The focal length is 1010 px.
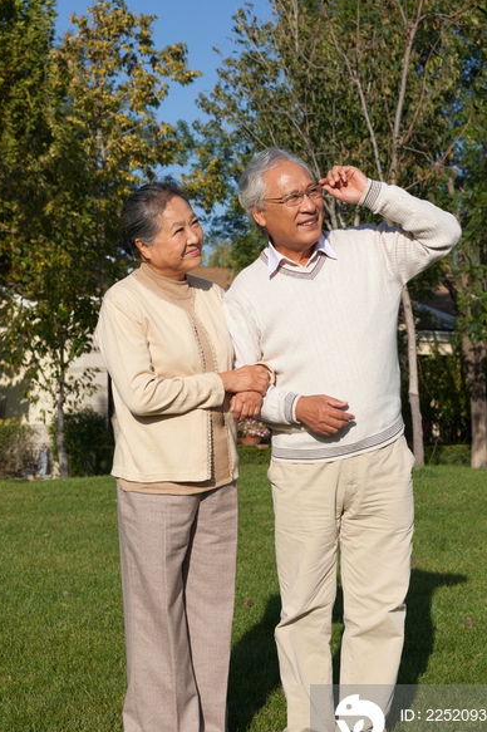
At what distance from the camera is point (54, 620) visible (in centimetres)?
692

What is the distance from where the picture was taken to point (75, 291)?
753 inches

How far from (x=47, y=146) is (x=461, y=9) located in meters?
8.35

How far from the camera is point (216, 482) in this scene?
4222mm

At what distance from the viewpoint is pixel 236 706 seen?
5.16 meters

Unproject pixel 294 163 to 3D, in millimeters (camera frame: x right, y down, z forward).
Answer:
(220, -874, 4370)

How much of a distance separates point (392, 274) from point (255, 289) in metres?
0.61

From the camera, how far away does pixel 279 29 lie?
18.2 meters

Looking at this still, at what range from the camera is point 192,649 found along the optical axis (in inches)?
170

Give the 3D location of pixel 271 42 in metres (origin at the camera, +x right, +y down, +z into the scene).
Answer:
(0.52, -6.00, 18.78)

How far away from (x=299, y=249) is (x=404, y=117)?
1508 cm

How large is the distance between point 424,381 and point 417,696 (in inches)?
825

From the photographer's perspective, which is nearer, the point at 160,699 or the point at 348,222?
the point at 160,699

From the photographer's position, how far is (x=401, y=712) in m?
4.97

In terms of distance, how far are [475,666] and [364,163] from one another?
13.6 meters

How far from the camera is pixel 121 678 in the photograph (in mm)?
5585

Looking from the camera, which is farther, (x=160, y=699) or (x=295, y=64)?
(x=295, y=64)

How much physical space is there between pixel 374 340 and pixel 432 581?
4.22 metres

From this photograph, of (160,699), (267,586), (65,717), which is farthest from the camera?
(267,586)

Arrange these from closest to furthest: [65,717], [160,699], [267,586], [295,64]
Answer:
[160,699] < [65,717] < [267,586] < [295,64]

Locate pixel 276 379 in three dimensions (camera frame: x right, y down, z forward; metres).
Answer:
(0.14, 0.06, 4.37)

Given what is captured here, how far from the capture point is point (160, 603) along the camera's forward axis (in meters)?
4.13

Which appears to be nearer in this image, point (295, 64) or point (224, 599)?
point (224, 599)
